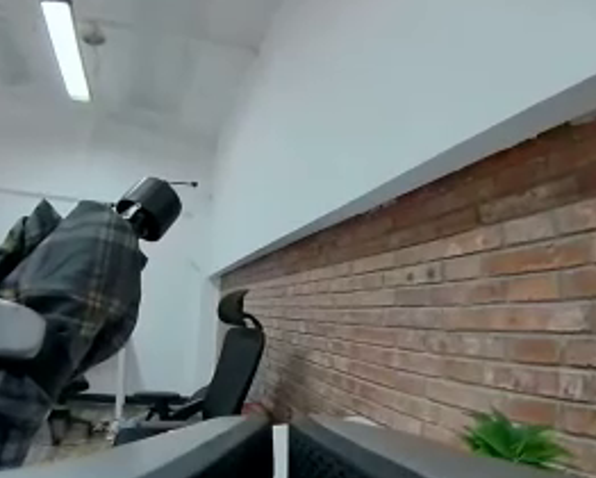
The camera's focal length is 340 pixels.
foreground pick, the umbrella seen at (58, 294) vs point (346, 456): Point (346, 456)
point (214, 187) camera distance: 404 cm
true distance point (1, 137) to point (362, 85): 459 cm
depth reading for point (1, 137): 332 cm
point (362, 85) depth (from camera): 106 cm
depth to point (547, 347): 57 cm
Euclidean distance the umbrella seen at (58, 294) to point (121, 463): 12 cm
